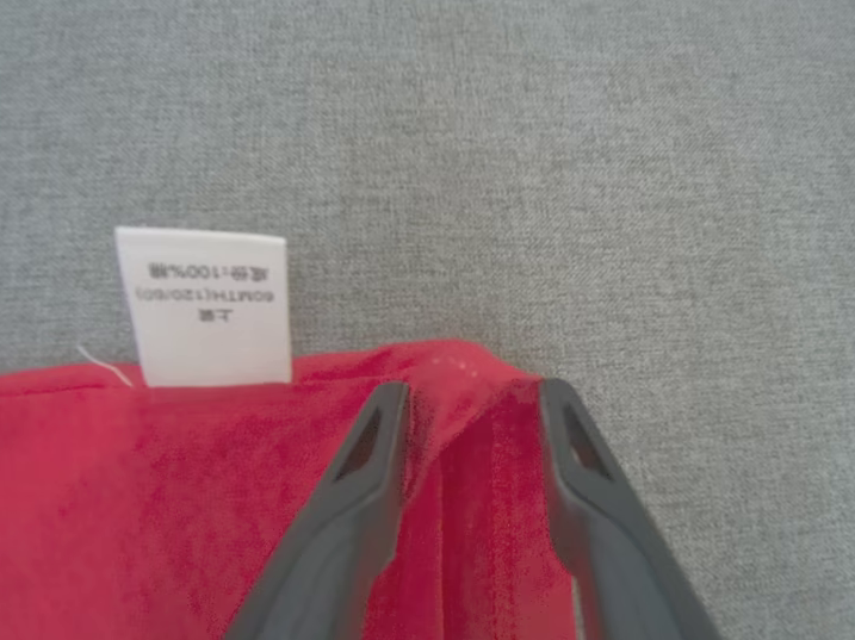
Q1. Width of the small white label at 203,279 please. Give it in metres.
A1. 0.026 m.

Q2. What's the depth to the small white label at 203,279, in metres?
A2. 0.096 m.

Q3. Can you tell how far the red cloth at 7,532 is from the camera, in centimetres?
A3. 11.3 cm.

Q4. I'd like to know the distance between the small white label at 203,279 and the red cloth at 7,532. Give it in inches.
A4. 2.8 in.

